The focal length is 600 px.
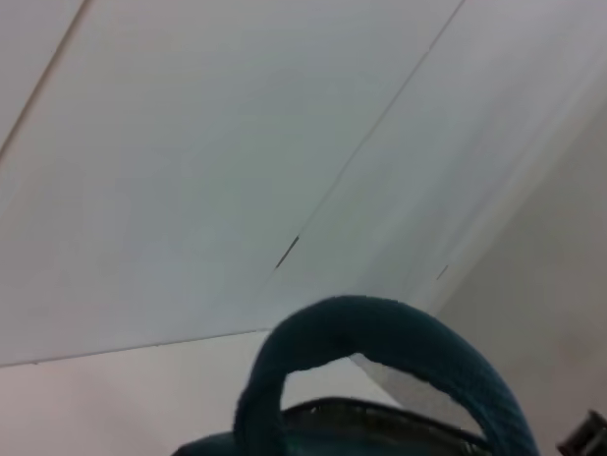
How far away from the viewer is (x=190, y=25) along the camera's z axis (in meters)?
0.36

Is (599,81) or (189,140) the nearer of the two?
(189,140)

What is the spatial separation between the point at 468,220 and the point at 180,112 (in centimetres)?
93.7

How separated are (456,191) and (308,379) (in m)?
0.46

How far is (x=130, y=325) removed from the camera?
525 millimetres

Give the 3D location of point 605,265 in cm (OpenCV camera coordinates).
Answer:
(76.8, 9.6, 154.5)

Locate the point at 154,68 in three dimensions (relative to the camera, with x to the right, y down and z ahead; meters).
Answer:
(-0.090, -0.097, 0.363)

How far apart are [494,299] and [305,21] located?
4.459ft

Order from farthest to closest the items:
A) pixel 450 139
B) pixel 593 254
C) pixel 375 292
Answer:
1. pixel 593 254
2. pixel 375 292
3. pixel 450 139

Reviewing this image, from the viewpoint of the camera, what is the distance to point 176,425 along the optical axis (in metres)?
0.50

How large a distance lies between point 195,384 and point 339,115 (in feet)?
0.95

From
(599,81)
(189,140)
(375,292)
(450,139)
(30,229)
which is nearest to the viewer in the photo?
(30,229)

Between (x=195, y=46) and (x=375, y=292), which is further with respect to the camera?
(x=375, y=292)

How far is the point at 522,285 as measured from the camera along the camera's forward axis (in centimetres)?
162.2

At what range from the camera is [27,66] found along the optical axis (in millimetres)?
303

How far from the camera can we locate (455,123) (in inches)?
31.73

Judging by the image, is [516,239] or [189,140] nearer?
[189,140]

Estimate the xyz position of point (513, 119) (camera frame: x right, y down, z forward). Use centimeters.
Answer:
(34.5, -17.9, 99.7)

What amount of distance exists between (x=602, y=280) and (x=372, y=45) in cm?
126.9

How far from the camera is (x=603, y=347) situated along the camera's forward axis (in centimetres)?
153.9

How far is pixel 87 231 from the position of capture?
408 mm

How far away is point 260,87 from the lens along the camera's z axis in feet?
1.48

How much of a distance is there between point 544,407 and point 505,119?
3.095 ft
